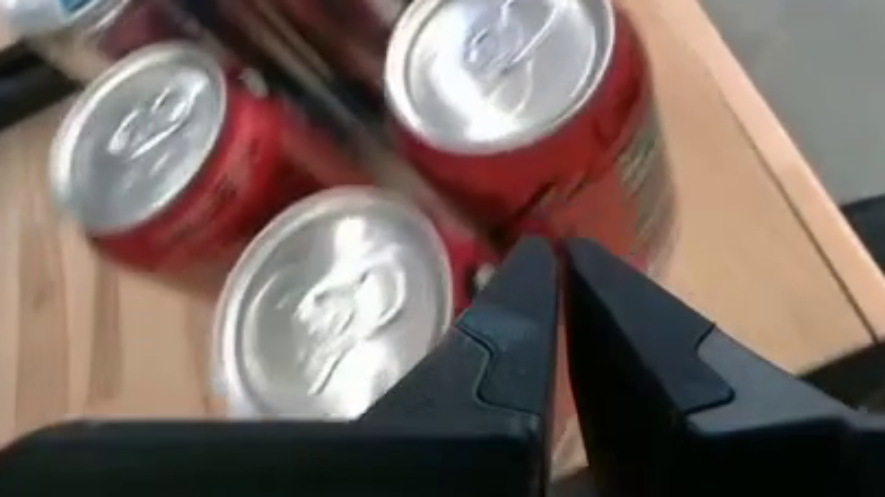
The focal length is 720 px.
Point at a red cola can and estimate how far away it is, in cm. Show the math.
Pixel: (187, 157)
Endpoints: (104, 254), (261, 97)
Apparent size = sqrt((261 - 104)^2 + (254 - 97)^2) = 222 px
True size: about 5.5 cm
Distance = focal length * true size / apparent size = 720 * 5.5 / 222 = 17.8 cm
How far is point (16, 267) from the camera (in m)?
0.54
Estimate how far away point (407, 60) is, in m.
0.17
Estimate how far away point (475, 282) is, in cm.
15.3
